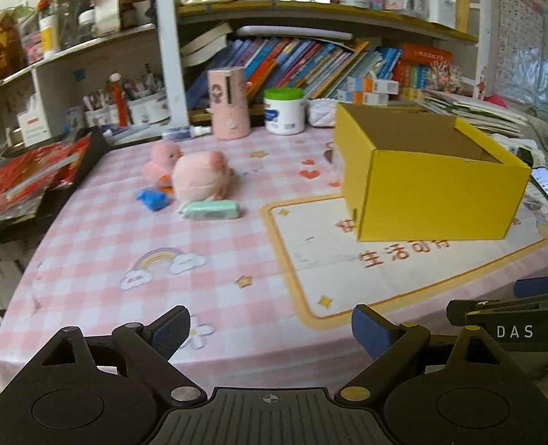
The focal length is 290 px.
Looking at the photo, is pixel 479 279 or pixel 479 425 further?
pixel 479 279

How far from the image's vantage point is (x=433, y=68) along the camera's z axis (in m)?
0.737

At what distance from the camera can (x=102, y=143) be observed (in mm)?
659

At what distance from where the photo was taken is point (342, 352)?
23.1cm

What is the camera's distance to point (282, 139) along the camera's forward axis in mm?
635

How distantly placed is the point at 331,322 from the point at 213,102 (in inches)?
21.14

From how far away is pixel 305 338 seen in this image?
24.0cm

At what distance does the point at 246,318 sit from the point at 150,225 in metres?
0.213

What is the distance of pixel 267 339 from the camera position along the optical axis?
0.240 metres

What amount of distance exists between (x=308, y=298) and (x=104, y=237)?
29.7 cm

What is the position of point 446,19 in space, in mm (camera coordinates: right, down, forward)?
(512, -616, 592)

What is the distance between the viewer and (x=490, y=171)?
0.272 metres

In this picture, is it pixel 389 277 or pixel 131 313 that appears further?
pixel 389 277

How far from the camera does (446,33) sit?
66.4cm

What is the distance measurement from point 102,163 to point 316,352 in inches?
25.06

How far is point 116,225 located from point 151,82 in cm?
60.8

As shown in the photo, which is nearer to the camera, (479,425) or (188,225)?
(479,425)

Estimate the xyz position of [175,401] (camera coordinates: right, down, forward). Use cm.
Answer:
(-2.3, 4.1, 5.5)

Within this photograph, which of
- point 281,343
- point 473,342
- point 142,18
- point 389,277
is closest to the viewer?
point 473,342

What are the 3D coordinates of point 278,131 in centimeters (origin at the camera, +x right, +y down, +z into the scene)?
(1.0, -20.9, 64.8)

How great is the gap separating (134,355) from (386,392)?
71mm

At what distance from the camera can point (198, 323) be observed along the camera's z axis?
0.835 ft

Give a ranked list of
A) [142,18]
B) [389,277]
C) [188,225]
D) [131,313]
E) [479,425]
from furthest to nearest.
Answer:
[142,18], [188,225], [389,277], [131,313], [479,425]
